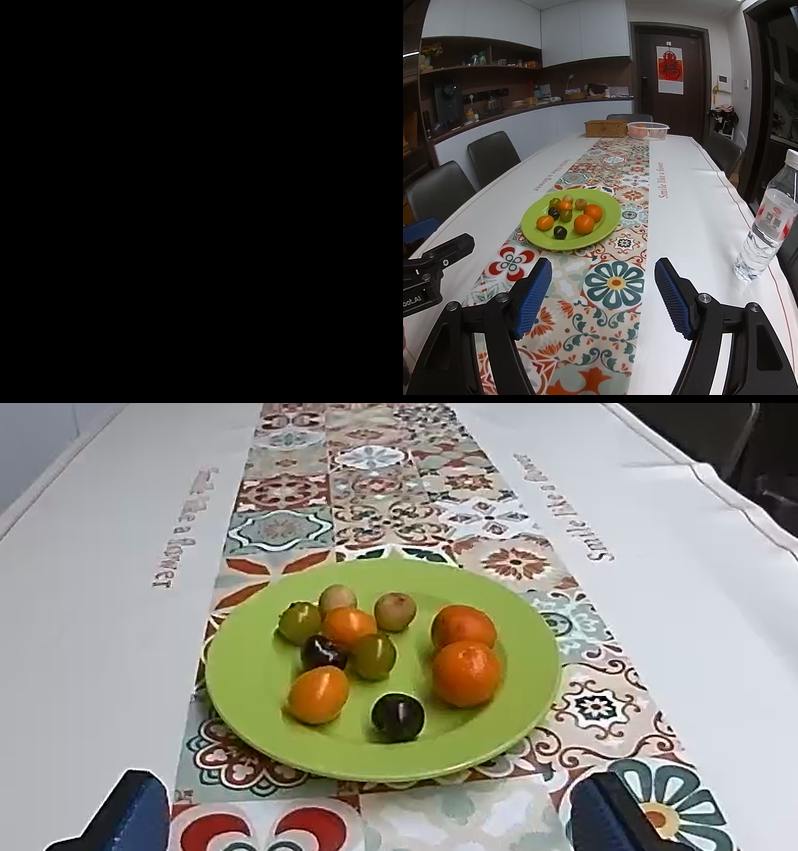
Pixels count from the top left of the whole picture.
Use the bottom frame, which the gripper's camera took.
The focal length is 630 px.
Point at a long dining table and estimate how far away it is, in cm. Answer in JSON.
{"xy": [20, 695], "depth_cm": 38.3}
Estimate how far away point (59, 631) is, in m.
0.446
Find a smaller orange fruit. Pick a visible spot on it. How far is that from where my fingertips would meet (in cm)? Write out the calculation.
Where the fingertips would meet: at (369, 777), depth ≈ 13.1 cm
Smaller orange fruit: at (319, 695), depth ≈ 34.0 cm
Ahead = object depth - fingertip depth = 34.0 - 13.1 = 20.9 cm
Right of the fingertips ≈ -2.7 cm
Down from the fingertips ≈ 1.0 cm
Total distance = √(ahead² + right² + down²) = √(20.9² + (-2.7)² + 1.0²) = 21.1 cm
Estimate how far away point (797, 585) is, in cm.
48.3
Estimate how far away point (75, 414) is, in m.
1.872
